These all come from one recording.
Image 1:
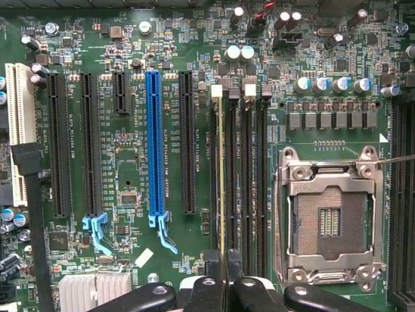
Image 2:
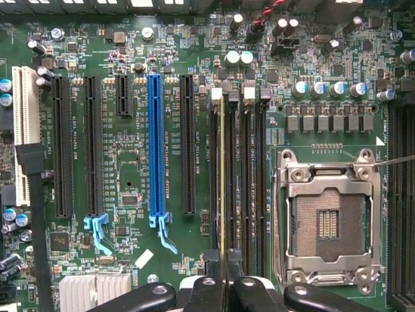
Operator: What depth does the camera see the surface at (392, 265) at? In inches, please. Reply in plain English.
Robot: The surface at (392, 265) sits about 8.1 inches away.
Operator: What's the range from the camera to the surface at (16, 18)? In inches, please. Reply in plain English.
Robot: That's 7.6 inches.
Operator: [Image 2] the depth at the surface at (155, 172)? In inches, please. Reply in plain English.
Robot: 7.5 inches or so.
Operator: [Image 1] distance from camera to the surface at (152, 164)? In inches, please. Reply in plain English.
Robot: Roughly 7.4 inches from the viewpoint.
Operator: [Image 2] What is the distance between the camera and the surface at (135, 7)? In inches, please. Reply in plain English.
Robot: It's 7.5 inches away.
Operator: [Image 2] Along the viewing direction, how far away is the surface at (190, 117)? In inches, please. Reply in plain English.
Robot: Its depth is about 7.7 inches.
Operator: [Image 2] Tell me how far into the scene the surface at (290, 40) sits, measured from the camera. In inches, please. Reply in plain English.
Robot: Looks like 7.6 inches.
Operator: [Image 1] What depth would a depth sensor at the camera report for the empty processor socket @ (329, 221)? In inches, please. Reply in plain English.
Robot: Close to 7.9 inches.
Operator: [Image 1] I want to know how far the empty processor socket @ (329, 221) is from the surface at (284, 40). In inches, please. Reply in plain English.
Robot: Just about 4.8 inches.
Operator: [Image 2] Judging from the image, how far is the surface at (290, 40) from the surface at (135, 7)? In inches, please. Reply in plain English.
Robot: roughly 4.0 inches
